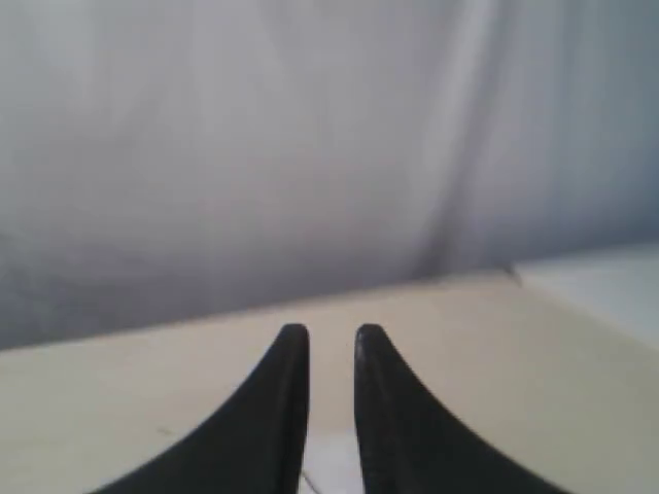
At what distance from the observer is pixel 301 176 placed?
0.873 meters

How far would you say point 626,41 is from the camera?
1.093m

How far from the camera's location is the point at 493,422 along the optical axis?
1.971ft

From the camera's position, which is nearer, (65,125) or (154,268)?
(65,125)

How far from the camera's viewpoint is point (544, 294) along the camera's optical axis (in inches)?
40.74

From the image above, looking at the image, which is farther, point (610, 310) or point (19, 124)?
point (610, 310)

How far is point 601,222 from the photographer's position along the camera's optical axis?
50.29 inches

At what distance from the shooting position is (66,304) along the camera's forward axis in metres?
0.759

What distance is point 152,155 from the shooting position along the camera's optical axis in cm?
75.7

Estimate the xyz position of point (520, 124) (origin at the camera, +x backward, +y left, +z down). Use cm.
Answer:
(-104.7, -39.6, -20.6)

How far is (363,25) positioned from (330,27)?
0.200 ft

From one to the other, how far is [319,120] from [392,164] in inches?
6.84

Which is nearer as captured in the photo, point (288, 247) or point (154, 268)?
point (154, 268)

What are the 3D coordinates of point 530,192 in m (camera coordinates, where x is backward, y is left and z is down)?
(-1.128, -0.450, -0.069)

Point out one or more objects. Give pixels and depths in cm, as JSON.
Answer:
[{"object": "tray", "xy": [327, 465], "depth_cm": 49.3}]

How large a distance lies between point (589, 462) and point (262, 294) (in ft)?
1.796

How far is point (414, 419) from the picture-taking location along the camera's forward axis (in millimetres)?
77

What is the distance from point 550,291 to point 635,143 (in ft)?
1.592
